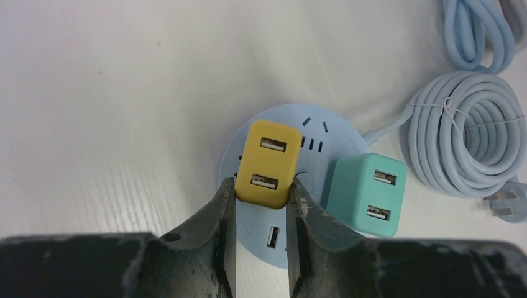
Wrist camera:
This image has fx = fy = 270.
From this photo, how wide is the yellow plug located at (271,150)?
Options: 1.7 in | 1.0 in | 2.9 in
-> 1.0 in
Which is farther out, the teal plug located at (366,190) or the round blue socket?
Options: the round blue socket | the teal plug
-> the round blue socket
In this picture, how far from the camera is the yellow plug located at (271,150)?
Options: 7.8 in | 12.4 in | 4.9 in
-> 4.9 in
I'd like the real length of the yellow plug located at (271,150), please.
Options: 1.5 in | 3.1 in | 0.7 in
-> 1.5 in
